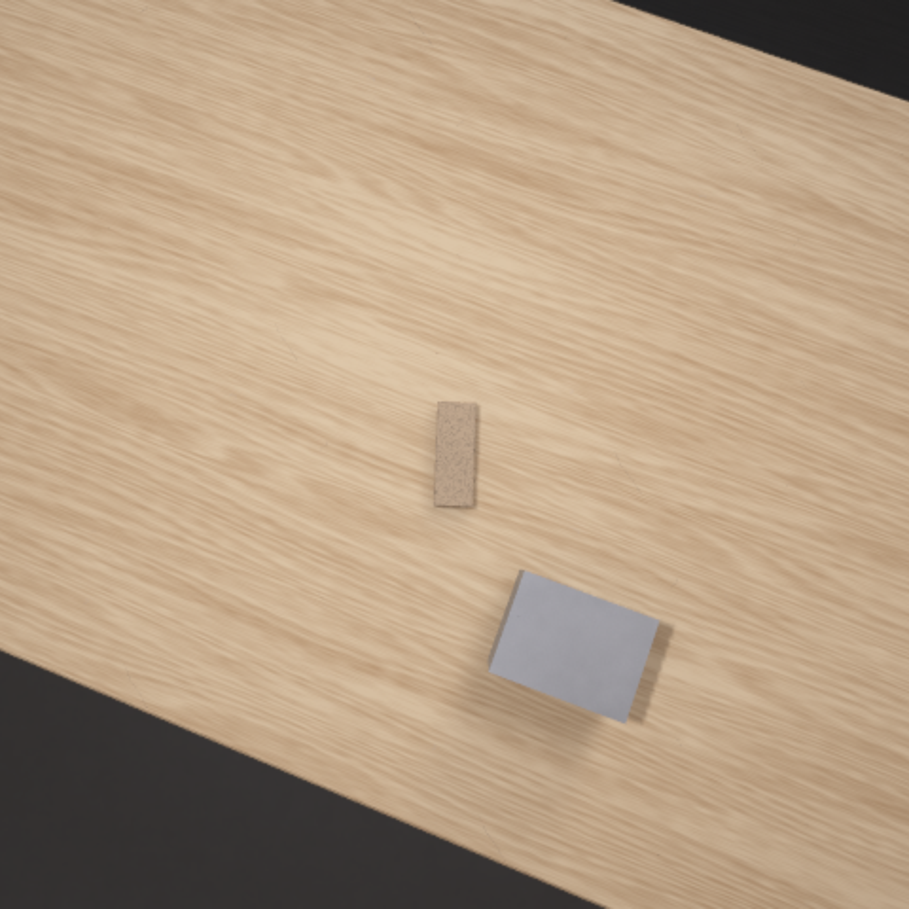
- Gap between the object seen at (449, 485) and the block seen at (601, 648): 4.6 cm
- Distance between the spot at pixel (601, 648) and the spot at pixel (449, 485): 13.0 cm
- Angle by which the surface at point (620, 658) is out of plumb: 90 deg
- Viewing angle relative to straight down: 8 deg
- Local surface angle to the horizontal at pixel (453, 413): 1 deg
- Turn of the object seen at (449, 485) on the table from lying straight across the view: 88 deg
